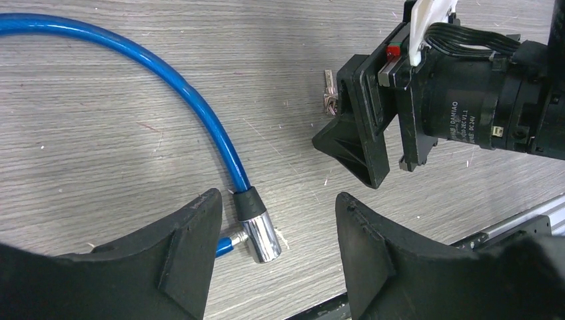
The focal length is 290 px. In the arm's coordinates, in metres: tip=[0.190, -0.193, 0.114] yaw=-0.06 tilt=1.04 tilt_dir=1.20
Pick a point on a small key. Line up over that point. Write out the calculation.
Small key: at (330, 96)
Spot straight below the gripper: (222, 192)
Error right in the image ~ 0.106 m
Error up in the image ~ 0.094 m
Image right, in the arm's axes = (cos(yaw), sin(yaw)) = (cos(-0.06), sin(-0.06)) = (0.998, -0.060)
Image up, in the arm's axes = (-sin(yaw), cos(yaw)) = (0.060, 0.998)
Move = error right * image right + error up * image up = 0.106 * (0.998, -0.060) + 0.094 * (0.060, 0.998) = (0.111, 0.087) m
New position = tip + move = (0.190, -0.193) + (0.111, 0.087) = (0.301, -0.106) m
Distance to move = sqrt(0.111**2 + 0.087**2) = 0.141 m
Lined up before the move (within 0.02 m)? 0.141 >= 0.02, so no
